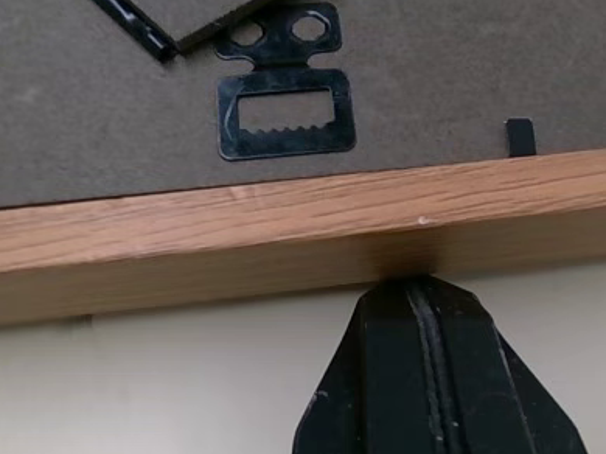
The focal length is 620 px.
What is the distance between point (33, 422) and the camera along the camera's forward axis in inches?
3.84

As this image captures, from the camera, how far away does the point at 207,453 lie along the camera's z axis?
94 millimetres

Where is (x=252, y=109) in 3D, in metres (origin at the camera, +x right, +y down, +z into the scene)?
(-0.008, -0.018, 0.095)

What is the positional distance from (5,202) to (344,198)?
0.153ft

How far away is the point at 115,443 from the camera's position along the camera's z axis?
0.314 feet

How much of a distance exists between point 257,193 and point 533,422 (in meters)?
0.045

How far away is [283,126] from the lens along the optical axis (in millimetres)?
93

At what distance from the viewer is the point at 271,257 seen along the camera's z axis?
8.4 cm

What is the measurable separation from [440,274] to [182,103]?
0.155ft

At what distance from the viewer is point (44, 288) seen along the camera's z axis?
85 millimetres

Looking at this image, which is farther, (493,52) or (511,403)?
(493,52)

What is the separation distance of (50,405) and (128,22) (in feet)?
0.204

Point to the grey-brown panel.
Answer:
(440, 39)

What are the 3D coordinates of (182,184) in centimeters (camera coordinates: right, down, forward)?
(-1.7, -0.6, 8.8)

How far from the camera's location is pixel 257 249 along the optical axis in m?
0.082

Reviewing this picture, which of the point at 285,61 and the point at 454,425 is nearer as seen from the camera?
the point at 454,425

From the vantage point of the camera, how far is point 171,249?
3.17 inches
